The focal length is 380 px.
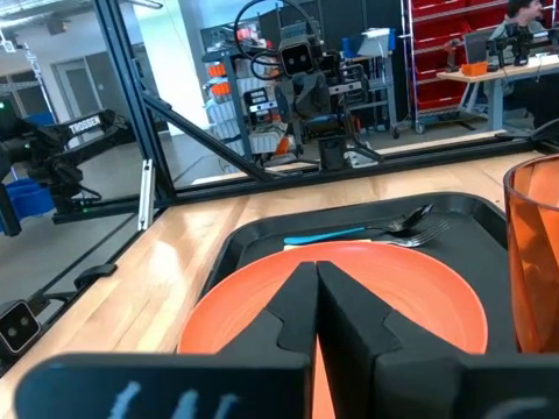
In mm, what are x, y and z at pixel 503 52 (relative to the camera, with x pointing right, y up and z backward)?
(1461, 1022, -2437)

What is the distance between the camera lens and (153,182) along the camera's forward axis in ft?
2.479

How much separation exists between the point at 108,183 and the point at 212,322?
756 mm

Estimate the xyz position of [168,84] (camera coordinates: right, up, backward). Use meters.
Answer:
(-1.369, 1.539, -4.596)

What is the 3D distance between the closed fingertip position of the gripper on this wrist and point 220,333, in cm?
24.7

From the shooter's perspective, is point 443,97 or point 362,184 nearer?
point 362,184

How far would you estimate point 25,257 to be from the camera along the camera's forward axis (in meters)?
3.072

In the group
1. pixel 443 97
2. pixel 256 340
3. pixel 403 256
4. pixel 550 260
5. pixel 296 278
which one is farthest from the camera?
pixel 443 97

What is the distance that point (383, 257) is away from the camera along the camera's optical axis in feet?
1.290

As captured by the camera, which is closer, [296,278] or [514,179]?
[296,278]

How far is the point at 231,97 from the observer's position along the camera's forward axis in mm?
2798

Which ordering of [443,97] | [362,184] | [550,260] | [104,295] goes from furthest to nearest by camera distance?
[443,97] → [362,184] → [104,295] → [550,260]

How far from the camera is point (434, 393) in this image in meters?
0.039

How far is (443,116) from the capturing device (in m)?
4.391

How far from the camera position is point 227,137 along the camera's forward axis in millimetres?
2967

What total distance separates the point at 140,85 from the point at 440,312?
66.1cm

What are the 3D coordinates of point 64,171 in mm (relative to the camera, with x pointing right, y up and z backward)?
(-464, 82, -802)

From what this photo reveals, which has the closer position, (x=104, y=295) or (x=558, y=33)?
(x=104, y=295)

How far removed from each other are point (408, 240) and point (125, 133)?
0.753 metres

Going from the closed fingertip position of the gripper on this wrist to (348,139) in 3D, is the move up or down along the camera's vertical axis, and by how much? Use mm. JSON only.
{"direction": "up", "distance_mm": 157}

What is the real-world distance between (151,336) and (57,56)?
4651mm

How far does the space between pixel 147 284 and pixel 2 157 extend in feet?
1.541

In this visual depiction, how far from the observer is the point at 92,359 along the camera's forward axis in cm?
3.5

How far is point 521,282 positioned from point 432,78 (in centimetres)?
457.5

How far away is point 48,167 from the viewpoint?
78.9cm

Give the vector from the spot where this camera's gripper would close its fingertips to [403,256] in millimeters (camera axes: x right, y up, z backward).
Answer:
(116, -29, -272)

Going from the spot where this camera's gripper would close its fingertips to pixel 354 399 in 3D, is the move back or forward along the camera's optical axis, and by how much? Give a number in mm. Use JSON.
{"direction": "back", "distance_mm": 42}
